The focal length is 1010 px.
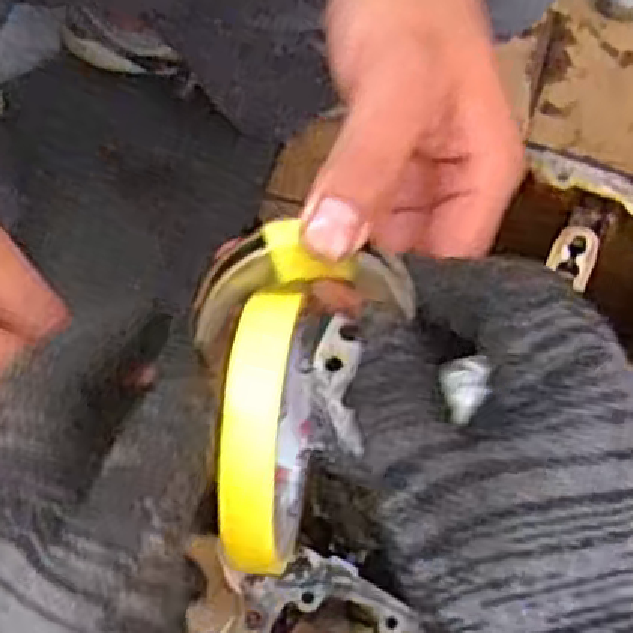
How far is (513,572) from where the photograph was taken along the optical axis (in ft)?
0.850

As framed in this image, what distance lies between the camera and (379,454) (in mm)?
284

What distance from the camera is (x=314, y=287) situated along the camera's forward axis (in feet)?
1.067

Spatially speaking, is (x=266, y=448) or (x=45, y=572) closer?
(x=45, y=572)

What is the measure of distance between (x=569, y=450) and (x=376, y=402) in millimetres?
59

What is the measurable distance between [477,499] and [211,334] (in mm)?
91

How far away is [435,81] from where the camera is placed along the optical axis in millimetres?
309

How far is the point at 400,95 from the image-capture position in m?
0.305

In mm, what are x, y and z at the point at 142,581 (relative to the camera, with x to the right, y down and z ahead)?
(-42, 64, 246)

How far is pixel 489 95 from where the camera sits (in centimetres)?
31.9

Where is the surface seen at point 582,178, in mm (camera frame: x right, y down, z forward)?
(157, -82, 592)

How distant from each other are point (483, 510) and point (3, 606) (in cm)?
12.1

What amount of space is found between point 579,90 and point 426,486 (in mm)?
701

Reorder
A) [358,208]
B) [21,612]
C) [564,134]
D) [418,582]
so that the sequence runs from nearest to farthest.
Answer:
[21,612], [418,582], [358,208], [564,134]

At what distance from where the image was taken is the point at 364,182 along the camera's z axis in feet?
1.004

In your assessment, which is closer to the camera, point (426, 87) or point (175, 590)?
point (175, 590)

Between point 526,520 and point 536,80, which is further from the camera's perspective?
point 536,80

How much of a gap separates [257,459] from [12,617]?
0.077 meters

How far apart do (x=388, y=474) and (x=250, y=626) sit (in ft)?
1.060

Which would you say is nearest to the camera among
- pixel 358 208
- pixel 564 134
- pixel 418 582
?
pixel 418 582

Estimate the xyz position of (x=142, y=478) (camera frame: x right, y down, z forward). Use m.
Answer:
(-0.045, 0.042, 0.263)

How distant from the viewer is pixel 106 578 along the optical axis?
246 millimetres

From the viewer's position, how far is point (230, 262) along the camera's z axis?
306mm
